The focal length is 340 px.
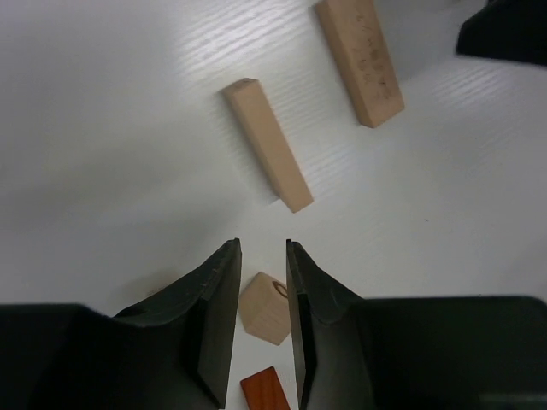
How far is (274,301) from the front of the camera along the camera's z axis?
210 millimetres

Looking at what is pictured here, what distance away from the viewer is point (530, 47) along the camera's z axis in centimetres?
12.2

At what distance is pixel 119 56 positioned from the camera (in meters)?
0.16

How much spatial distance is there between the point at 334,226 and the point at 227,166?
89mm

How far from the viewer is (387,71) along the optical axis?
0.19 m

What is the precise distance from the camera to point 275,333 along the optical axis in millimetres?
216

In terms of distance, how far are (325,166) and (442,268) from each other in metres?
0.16

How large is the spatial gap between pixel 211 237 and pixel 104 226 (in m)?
0.06

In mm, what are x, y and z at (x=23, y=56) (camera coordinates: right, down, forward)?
(-111, -65, 145)

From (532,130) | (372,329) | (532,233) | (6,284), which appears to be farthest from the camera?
(532,233)

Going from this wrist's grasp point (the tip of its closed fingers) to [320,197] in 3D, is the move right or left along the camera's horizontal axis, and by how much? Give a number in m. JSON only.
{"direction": "right", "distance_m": 0.035}

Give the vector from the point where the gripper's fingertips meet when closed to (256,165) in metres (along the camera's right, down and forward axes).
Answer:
(-0.005, -0.042, 0.050)

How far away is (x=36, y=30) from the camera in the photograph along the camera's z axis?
143 millimetres

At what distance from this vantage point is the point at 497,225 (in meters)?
0.29

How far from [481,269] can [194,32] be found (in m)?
0.31

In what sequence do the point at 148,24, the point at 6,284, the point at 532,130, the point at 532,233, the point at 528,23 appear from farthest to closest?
1. the point at 532,233
2. the point at 532,130
3. the point at 6,284
4. the point at 148,24
5. the point at 528,23

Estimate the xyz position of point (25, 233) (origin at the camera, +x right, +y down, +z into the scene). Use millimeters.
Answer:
(-131, 15, 173)

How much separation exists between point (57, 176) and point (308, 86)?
14.2cm

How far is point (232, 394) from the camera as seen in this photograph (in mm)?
267

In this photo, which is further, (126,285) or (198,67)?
(126,285)

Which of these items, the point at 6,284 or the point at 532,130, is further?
the point at 532,130

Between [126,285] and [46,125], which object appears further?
[126,285]

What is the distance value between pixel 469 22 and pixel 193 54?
122 millimetres

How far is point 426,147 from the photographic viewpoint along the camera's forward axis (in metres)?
0.23

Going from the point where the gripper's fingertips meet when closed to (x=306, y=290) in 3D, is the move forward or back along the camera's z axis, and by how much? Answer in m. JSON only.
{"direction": "back", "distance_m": 0.062}

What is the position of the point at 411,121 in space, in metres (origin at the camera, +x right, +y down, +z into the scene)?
(0.090, -0.056, 0.223)

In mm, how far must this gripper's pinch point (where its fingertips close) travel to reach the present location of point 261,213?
65
